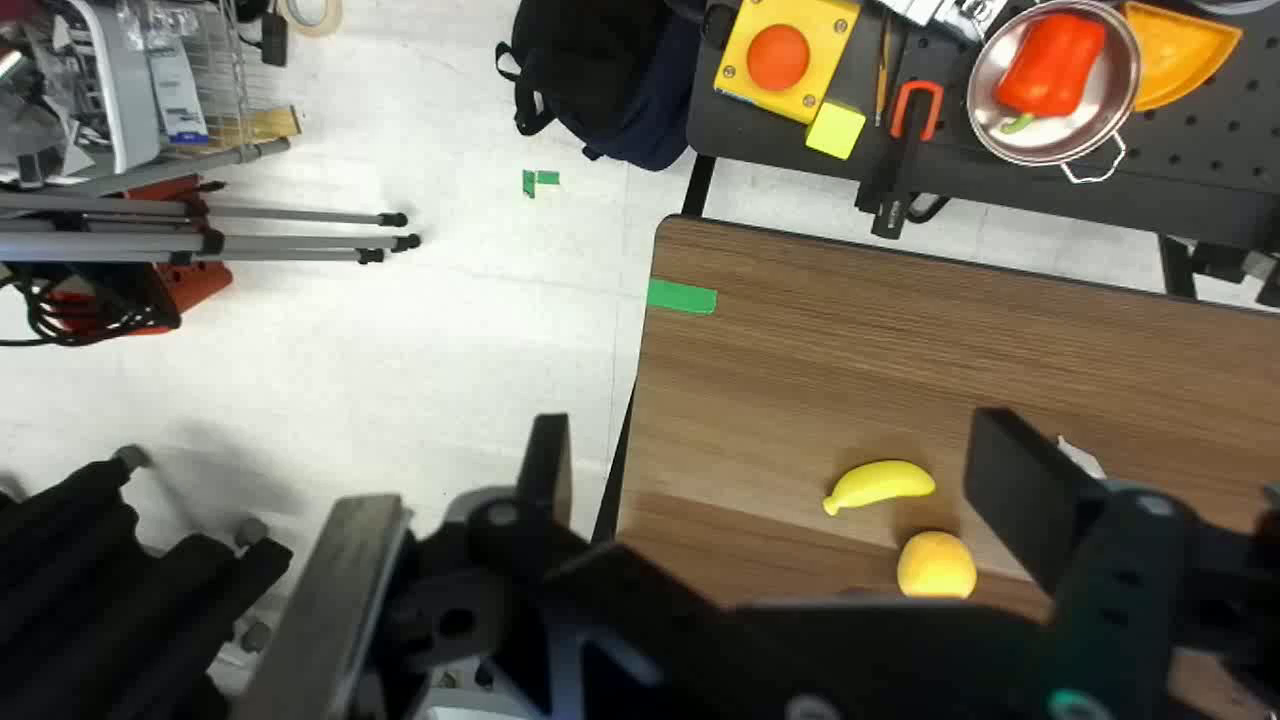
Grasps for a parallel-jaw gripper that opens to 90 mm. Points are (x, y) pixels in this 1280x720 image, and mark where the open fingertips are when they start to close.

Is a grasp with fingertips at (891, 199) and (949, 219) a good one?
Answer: No

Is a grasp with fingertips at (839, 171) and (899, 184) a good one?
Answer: No

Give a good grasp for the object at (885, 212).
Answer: [[876, 164], [926, 174]]

